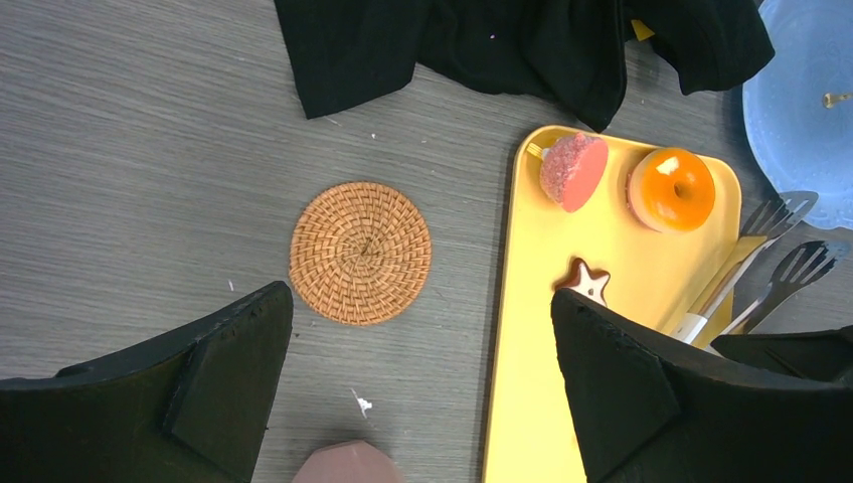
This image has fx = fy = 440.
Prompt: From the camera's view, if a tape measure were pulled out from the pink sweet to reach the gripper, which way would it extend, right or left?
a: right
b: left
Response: b

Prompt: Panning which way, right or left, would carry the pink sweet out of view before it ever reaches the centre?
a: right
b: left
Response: b

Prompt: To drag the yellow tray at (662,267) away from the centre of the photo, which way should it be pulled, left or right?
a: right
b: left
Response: a

